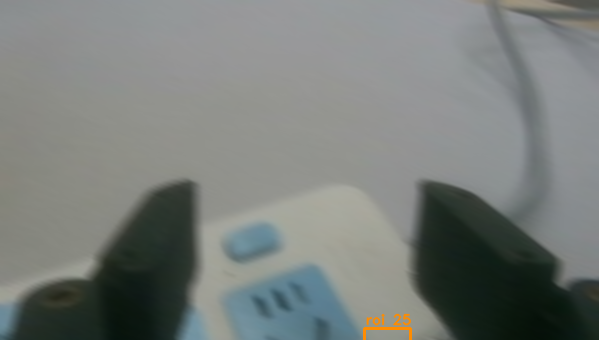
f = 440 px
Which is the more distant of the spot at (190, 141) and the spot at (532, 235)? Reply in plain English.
the spot at (190, 141)
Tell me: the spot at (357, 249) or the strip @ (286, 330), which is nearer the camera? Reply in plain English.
The strip @ (286, 330), it seems.
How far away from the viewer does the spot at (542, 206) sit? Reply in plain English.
Maybe 21.5 centimetres.
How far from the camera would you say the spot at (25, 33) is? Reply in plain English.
Somewhere near 31.8 centimetres.
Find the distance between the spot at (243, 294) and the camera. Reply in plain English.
14.0 centimetres or so.
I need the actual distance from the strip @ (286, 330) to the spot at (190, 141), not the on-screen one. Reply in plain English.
Close to 13.6 centimetres.
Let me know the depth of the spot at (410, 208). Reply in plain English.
I'd say 21.1 centimetres.
